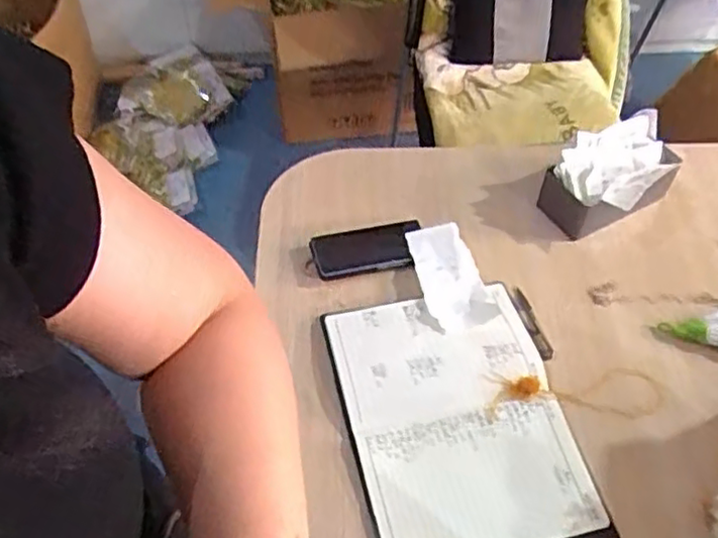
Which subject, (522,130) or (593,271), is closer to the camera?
(593,271)

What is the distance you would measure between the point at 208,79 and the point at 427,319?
5.043ft

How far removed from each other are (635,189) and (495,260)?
206 millimetres

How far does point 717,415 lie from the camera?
80.2 centimetres

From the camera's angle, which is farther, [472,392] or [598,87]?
[598,87]

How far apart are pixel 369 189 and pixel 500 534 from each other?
54.0 centimetres

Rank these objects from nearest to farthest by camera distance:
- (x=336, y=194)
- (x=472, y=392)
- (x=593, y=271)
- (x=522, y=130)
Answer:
(x=472, y=392) → (x=593, y=271) → (x=336, y=194) → (x=522, y=130)

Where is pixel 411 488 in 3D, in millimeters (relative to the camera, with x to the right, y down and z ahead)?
(59, 245, 742)

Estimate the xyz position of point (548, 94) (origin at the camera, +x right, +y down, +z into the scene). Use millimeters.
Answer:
(426, -388, 1560)

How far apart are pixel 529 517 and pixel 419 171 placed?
0.543m

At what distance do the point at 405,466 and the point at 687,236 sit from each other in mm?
543

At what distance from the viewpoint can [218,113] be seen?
83.60 inches

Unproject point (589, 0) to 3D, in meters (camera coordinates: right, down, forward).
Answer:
(0.548, -0.635, 1.673)

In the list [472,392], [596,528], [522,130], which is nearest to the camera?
[596,528]

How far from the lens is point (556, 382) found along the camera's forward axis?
0.834m

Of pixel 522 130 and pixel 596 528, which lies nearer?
pixel 596 528

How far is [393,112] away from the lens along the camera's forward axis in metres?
1.939

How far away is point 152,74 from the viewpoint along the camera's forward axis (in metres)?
2.320

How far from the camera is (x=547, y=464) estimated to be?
29.68 inches

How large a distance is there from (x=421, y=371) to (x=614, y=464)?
0.244 meters

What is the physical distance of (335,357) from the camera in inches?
33.02

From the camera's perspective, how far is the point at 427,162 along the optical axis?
106.6 cm

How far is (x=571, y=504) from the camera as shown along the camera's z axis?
28.77 inches
